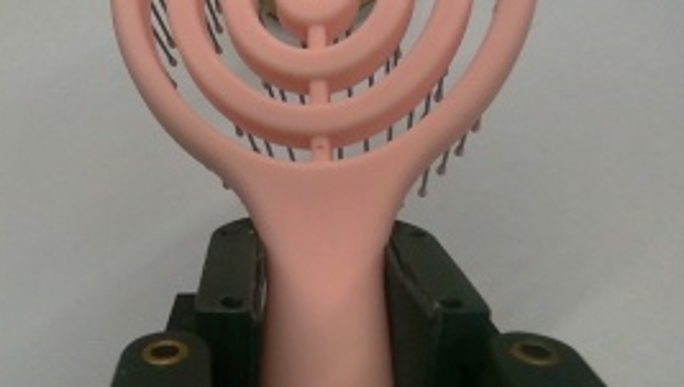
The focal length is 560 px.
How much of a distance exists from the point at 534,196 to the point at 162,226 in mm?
143

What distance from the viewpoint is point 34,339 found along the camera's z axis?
0.605 feet

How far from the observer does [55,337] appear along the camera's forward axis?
185 mm

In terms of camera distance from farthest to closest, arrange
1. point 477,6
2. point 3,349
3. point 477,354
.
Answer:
point 477,6 → point 3,349 → point 477,354

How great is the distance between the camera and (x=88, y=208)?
0.217 m

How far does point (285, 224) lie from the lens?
0.260ft

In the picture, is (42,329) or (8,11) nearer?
(42,329)

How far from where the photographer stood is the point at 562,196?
0.222 meters

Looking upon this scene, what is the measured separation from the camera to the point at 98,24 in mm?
284

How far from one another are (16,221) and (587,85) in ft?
0.809

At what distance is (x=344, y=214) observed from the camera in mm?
81

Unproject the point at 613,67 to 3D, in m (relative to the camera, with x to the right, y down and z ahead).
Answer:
(0.114, -0.053, 0.260)

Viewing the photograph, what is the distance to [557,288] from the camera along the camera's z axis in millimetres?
200

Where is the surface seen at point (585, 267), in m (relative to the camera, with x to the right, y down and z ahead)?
(0.083, 0.026, 0.205)

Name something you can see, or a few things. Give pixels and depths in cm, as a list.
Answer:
- pink hairbrush (321, 119): 8.3 cm

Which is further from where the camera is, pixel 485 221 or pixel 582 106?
pixel 582 106

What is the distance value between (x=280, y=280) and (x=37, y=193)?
0.613 feet

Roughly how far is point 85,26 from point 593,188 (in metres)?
0.251
